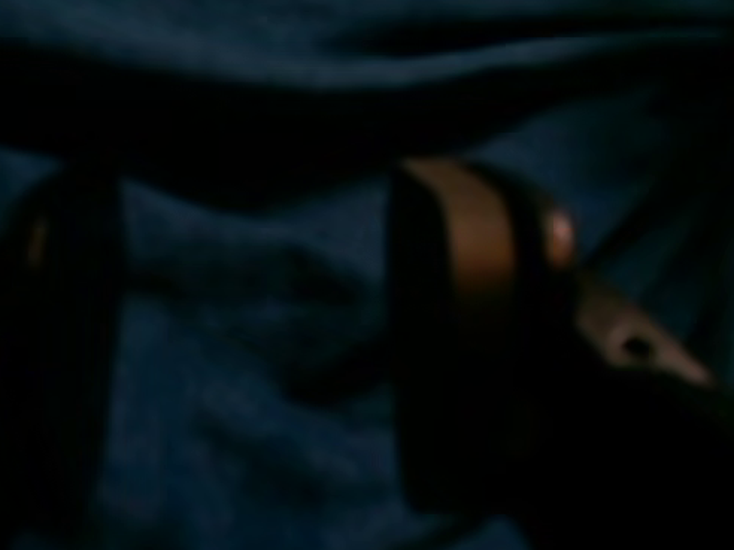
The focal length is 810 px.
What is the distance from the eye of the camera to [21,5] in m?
0.121

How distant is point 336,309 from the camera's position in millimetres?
150

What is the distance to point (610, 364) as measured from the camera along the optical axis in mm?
79

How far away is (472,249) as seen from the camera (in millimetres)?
88

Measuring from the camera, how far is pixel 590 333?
82 millimetres
